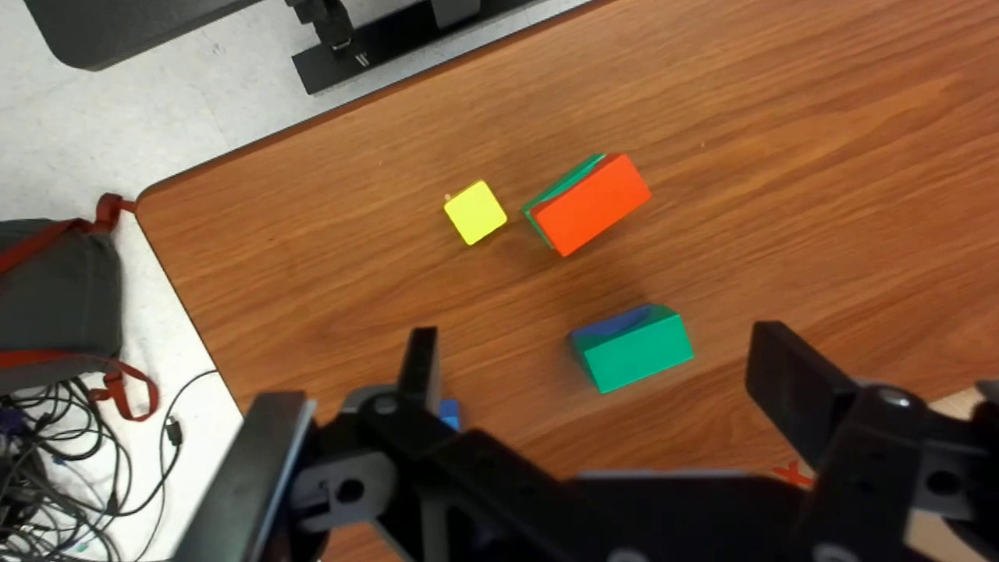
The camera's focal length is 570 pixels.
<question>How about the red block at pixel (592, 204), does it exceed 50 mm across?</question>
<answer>no</answer>
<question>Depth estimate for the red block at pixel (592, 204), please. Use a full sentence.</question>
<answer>Seen from the camera, the red block at pixel (592, 204) lies at a depth of 32.4 cm.</answer>
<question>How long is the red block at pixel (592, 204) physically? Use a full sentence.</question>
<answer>The physical length of the red block at pixel (592, 204) comes to roughly 6.0 cm.</answer>
